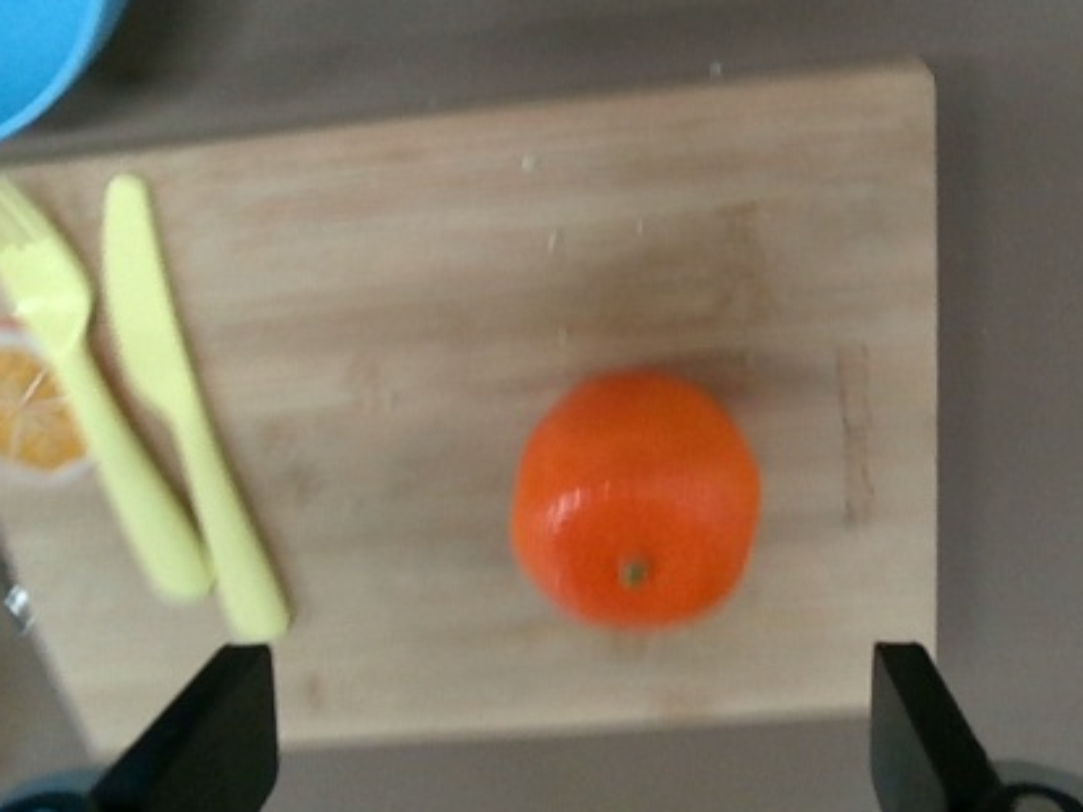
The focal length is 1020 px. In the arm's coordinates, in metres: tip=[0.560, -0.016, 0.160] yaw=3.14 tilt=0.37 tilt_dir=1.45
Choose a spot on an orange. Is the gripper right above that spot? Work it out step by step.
Orange: pixel (635, 518)
Where the gripper would land: (626, 266)
Error right in the picture ≈ 0.005 m
Error up in the picture ≈ -0.048 m
Picture right, in the arm's axes = (cos(yaw), sin(yaw)) = (cos(3.14), sin(3.14)) = (-1.000, 0.002)
Picture up, in the arm's axes = (-sin(yaw), cos(yaw)) = (-0.002, -1.000)
Move = error right × picture right + error up × picture up = 0.005 × (-1.000, 0.002) + (-0.048) × (-0.002, -1.000) = (-0.005, 0.048) m
Target = tip + move = (0.560, -0.016) + (-0.005, 0.048) = (0.555, 0.032) m
Distance to move = √((-0.005)² + 0.048²) = 0.048 m
Lined up (within 0.02 m)? 0.048 ≥ 0.02, so no
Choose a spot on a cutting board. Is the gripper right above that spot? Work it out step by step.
Cutting board: pixel (403, 285)
Where the gripper would land: (626, 266)
Error right in the picture ≈ -0.067 m
Error up in the picture ≈ -0.006 m
Picture right, in the arm's axes = (cos(yaw), sin(yaw)) = (cos(3.14), sin(3.14)) = (-1.000, 0.002)
Picture up, in the arm's axes = (-sin(yaw), cos(yaw)) = (-0.002, -1.000)
Move = error right × picture right + error up × picture up = -0.067 × (-1.000, 0.002) + (-0.006) × (-0.002, -1.000) = (0.067, 0.006) m
Target = tip + move = (0.560, -0.016) + (0.067, 0.006) = (0.627, -0.010) m
Distance to move = √(0.067² + 0.006²) = 0.067 m
Lined up (within 0.02 m)? 0.067 ≥ 0.02, so no
